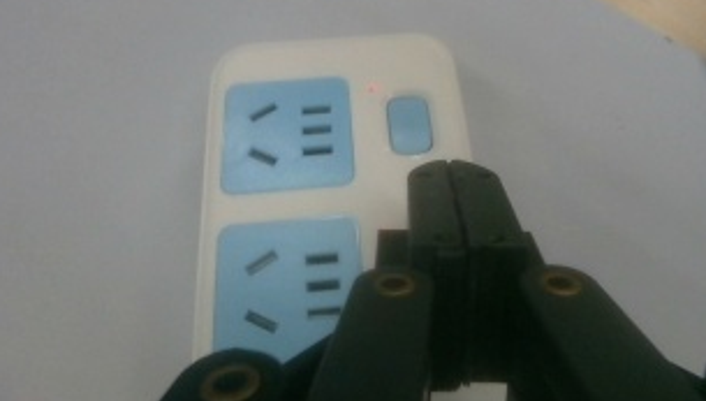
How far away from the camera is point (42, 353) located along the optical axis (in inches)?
5.94

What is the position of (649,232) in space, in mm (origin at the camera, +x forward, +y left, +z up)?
(154, -95, -11)

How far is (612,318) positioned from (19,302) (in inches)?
6.30

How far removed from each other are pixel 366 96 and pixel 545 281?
87 millimetres

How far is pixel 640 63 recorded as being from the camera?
17.8 cm

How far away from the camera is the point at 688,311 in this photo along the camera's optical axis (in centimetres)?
14.4

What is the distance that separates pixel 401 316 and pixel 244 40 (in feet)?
0.50

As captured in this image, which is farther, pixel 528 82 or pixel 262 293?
pixel 528 82

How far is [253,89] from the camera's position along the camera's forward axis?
0.15 meters

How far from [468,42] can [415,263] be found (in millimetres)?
131

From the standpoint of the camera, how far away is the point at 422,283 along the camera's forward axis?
0.237 ft

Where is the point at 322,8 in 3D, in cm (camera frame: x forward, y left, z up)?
(19.4, 1.1, 7.5)

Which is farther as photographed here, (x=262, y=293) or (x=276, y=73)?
(x=276, y=73)

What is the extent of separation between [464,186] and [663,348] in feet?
0.31

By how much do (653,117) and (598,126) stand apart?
0.02 meters

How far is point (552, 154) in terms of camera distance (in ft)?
0.54

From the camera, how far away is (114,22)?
0.20 metres

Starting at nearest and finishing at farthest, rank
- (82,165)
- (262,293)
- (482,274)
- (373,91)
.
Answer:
(482,274) → (262,293) → (373,91) → (82,165)

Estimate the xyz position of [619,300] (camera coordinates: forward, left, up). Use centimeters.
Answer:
(14.7, -8.1, -3.0)

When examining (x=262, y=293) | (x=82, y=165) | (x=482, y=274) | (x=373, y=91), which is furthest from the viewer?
(x=82, y=165)

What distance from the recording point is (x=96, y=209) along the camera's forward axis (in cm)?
16.7

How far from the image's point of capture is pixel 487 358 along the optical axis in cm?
8.0

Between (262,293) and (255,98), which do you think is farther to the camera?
(255,98)
